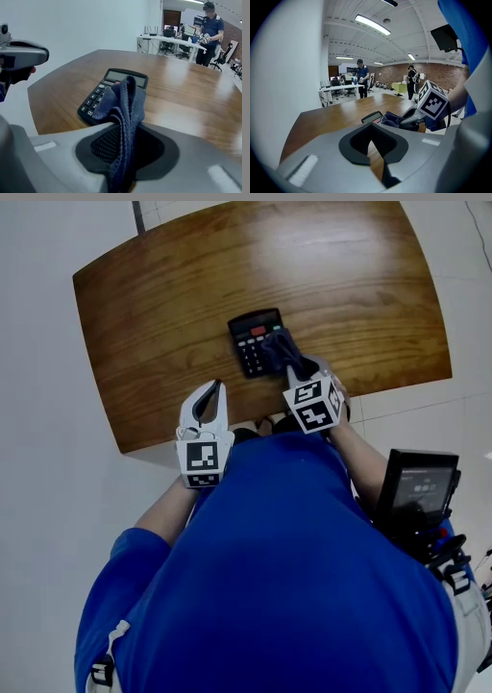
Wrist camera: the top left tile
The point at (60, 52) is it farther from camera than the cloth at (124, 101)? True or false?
true

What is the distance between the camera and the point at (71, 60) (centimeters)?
47.5cm from the camera.

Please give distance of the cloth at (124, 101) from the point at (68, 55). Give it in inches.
Roughly 22.6in.

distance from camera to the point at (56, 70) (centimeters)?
About 39.5cm.

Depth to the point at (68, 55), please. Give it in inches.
I'd say 17.5in.

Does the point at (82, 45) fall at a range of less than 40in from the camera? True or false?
true

